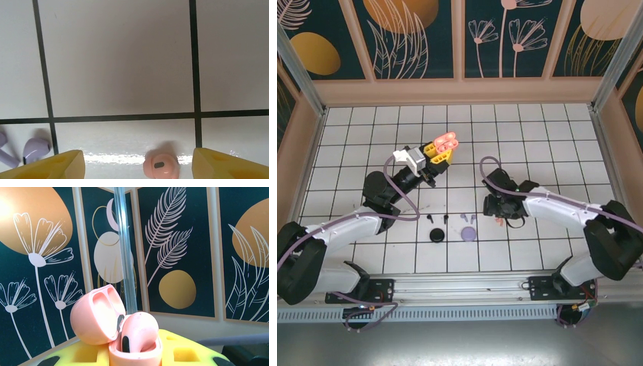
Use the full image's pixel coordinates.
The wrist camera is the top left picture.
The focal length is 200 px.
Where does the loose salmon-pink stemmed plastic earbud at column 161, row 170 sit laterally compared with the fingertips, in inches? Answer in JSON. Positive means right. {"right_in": 0.6}
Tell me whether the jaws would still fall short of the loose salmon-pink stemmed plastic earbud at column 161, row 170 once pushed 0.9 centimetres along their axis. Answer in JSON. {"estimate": true}
